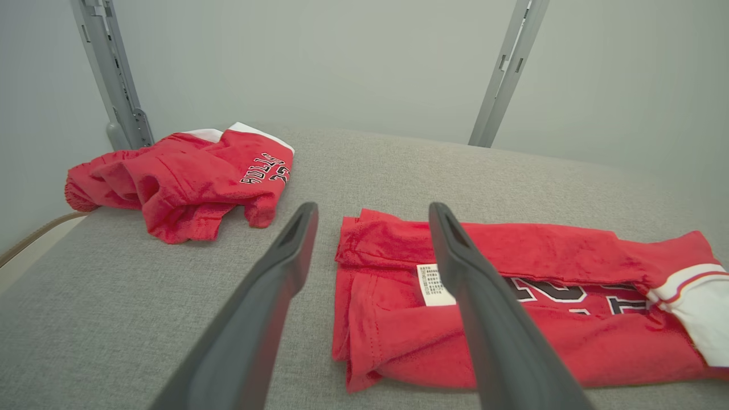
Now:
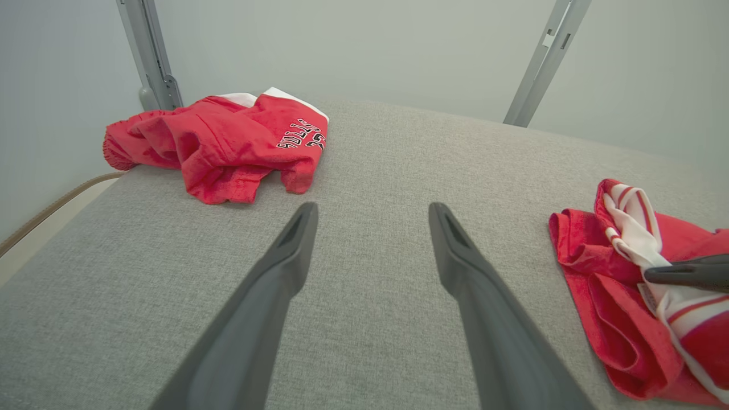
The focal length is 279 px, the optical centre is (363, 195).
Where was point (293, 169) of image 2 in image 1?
[254, 205]
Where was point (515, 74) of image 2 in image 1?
[476, 97]
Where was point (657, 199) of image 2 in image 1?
[606, 209]
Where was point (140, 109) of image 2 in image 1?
[107, 145]
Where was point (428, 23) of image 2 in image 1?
[390, 53]
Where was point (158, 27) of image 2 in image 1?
[126, 62]
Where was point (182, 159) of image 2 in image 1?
[143, 201]
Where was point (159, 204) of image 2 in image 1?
[120, 246]
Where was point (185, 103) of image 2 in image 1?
[155, 137]
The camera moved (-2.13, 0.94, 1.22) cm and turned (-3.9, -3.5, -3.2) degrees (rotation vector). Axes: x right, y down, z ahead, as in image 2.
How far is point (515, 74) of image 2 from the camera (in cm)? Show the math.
Match in image 1: (476, 97)
Lens distortion: small
Corrected for the turn = (476, 97) rotated by (3.9, 3.5, 3.2) degrees = (506, 79)
Parallax in x = 506 - 515 = -9 px, too small to triangulate
Estimated depth ~ 70.6 cm
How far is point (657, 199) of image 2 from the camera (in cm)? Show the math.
Match in image 1: (606, 209)
Lens distortion: too large to triangulate
Estimated depth ~ 33.4 cm
